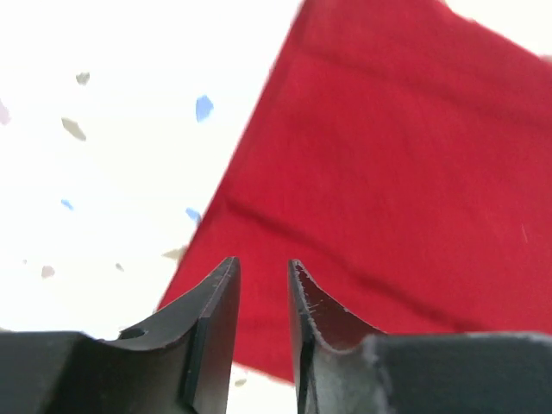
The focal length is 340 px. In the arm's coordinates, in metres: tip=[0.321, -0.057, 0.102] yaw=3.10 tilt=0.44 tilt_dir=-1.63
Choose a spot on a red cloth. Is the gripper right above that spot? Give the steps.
Red cloth: at (390, 167)
Going straight down, the gripper lands at: (266, 193)
Error right in the picture ≈ 0.082 m
Error up in the picture ≈ 0.020 m
Picture right, in the arm's axes = (cos(yaw), sin(yaw)) = (cos(3.10), sin(3.10)) = (-0.999, 0.042)
Picture up, in the arm's axes = (-sin(yaw), cos(yaw)) = (-0.042, -0.999)
Move = error right × picture right + error up × picture up = 0.082 × (-0.999, 0.042) + 0.020 × (-0.042, -0.999) = (-0.083, -0.017) m
Goal = tip + move = (0.321, -0.057) + (-0.083, -0.017) = (0.238, -0.074) m
Length of the move = √((-0.083)² + (-0.017)²) = 0.085 m
Lined up (within 0.02 m)? 0.085 ≥ 0.02, so no
